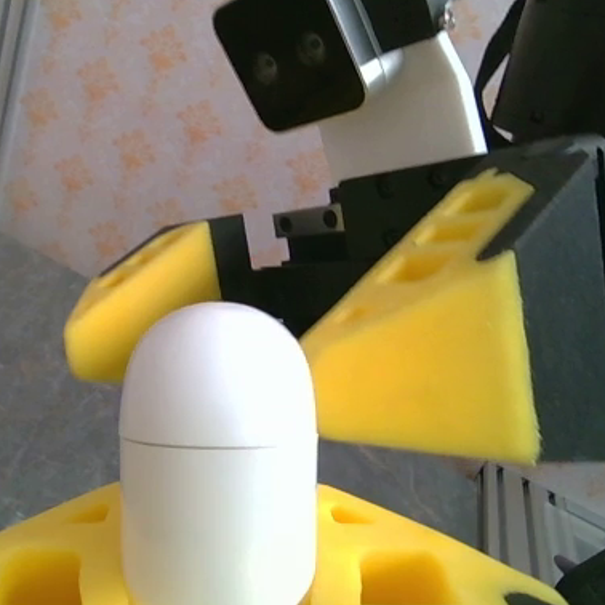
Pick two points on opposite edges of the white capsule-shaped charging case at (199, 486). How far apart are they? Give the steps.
Physical span ≈ 2.0 cm
Opposite edges: (120, 486), (316, 486)
Apparent span = 316 - 120 = 196 px
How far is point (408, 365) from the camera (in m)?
0.098
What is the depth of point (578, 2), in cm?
19.1
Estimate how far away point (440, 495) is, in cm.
62.9
